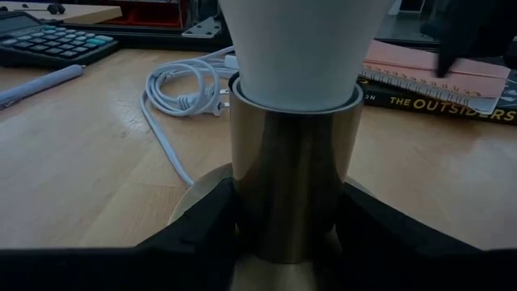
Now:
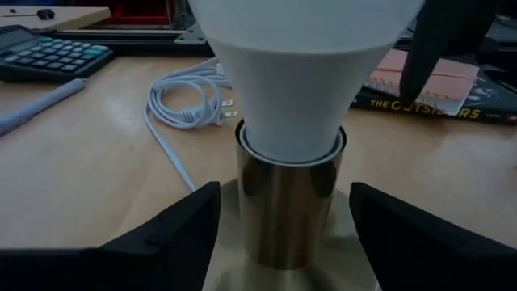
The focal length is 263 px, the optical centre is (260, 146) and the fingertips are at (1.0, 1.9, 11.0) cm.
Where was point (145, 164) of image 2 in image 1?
[136, 152]
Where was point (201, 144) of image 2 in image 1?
[196, 133]
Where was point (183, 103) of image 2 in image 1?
[183, 92]
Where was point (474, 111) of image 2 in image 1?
[509, 113]
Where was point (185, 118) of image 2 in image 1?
[180, 105]
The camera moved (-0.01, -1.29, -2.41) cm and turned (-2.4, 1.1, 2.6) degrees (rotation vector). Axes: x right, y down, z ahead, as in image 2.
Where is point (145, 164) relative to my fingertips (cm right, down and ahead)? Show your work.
Match in image 1: (136, 152)
Lens distortion: small
With the camera's turn undone = (136, 152) rotated by (2.4, -1.1, -2.6) degrees = (130, 147)
Disparity in y = 147 - 164 = -17 px
Pixels from centre = 147 - 146 = 1 px
Depth = (focal length × move down - pixels from centre × move ahead) / disparity = (263 × (-1.29) - 1 × (-2.41)) / (-17) = (-339.27 - (-2.41)) / (-17) = -336.86 / (-17) = 19.8 cm
Right of the camera = (x - centre x) × depth / focal length = (145 - 260) × 19.8 / 263 = -8.7 cm
Down from the camera = (y - centre y) × depth / focal length = (164 - 146) × 19.8 / 263 = 1.4 cm
From the fingertips = (right, down, depth) - fingertips = (-8.7, 1.4, 19.8) - (1.0, 1.9, 11.0) = (-9.7, -0.5, 8.8) cm
Between the fingers? no
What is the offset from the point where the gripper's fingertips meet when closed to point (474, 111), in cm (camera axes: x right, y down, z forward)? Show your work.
Match in image 1: (509, 113)
Lens distortion: small
With the camera's turn undone = (509, 113) rotated by (2.4, -1.1, -2.6) degrees = (499, 91)
Disparity in x = 499 - 474 = 25 px
Pixels from centre = 499 - 260 = 239 px
Depth = (focal length × move right - pixels from centre × move ahead) / disparity = (263 × (-0.01) - 239 × (-2.41)) / 25 = (-2.63 - (-575.99)) / 25 = 573.36 / 25 = 22.9 cm
Right of the camera ≈ 19.0 cm
Down from the camera ≈ -3.1 cm
From the fingertips = (right, down, depth) - fingertips = (19.0, -3.1, 22.9) - (1.0, 1.9, 11.0) = (18.0, -5.0, 11.9) cm
Between the fingers? no
